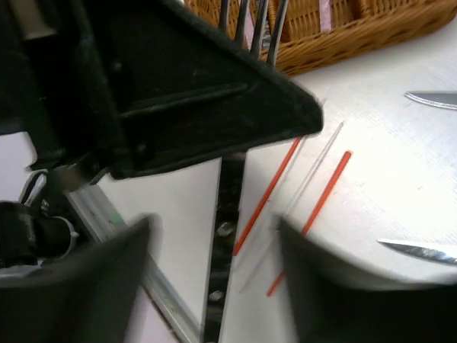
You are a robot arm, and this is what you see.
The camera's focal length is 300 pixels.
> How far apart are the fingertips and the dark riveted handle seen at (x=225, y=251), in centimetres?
About 1.9 centimetres.
